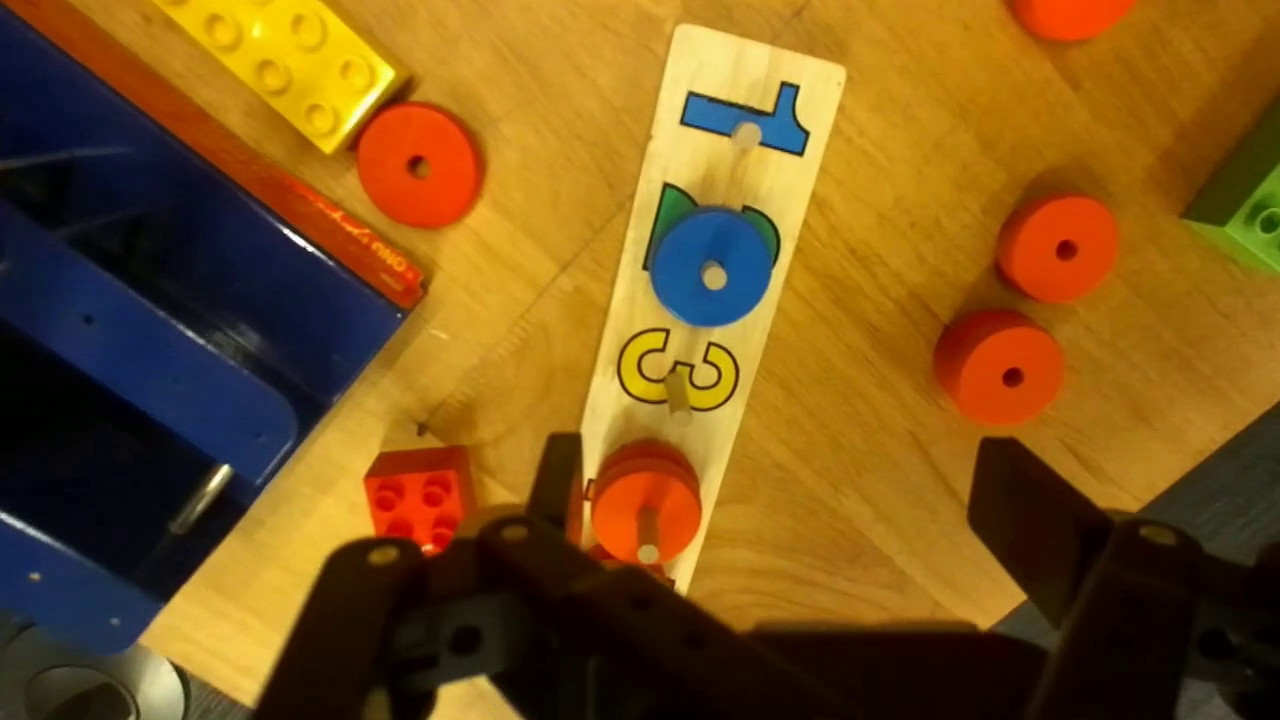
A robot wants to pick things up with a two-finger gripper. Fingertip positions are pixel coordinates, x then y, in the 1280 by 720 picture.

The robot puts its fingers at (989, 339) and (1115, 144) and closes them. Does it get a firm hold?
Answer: No

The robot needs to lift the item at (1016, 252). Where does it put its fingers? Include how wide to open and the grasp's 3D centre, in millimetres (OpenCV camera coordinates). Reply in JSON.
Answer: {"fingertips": [[947, 226], [1147, 264]], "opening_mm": 73, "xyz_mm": [137, -40, 247]}

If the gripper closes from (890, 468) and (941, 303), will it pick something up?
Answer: No

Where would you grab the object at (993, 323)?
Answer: [[931, 425], [1044, 289]]

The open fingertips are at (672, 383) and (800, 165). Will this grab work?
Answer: Yes

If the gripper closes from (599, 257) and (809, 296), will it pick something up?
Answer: Yes

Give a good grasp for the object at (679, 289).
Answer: [[631, 319], [789, 209]]

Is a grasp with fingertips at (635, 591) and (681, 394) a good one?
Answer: Yes

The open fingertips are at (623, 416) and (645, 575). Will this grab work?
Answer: Yes

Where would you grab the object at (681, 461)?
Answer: [[561, 503], [727, 483]]

